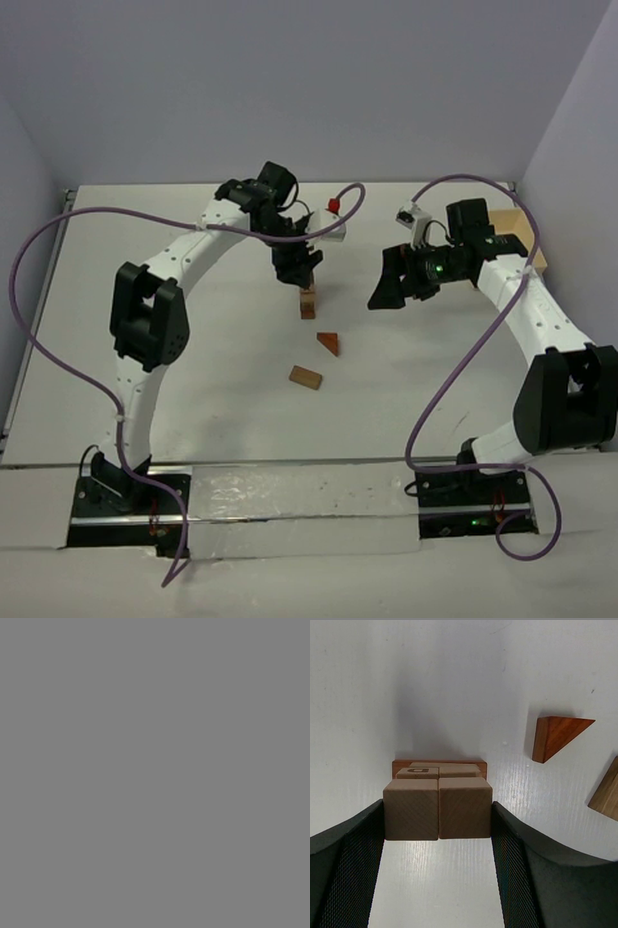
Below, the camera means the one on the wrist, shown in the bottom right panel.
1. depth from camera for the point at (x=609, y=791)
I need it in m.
Looks like 0.256 m.
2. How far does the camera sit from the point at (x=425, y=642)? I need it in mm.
That's 229 mm.
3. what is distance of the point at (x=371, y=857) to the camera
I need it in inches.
Close to 4.5 in.
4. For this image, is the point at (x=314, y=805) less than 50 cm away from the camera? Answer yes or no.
yes
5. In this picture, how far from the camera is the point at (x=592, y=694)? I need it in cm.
Depth: 25.2 cm.
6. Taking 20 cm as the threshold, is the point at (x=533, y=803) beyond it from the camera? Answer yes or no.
yes
